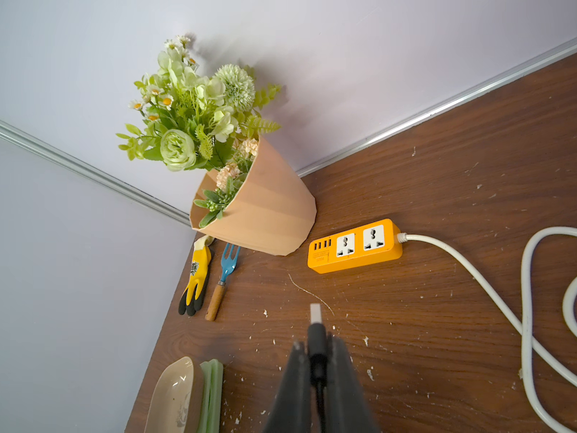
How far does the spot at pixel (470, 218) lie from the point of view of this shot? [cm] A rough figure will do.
30 cm
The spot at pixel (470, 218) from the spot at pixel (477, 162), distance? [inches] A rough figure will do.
3 in
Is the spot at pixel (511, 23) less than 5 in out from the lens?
Nope
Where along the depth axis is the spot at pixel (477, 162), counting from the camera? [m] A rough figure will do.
0.32 m
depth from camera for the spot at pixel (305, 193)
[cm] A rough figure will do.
50 cm
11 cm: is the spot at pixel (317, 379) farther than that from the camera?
Nope
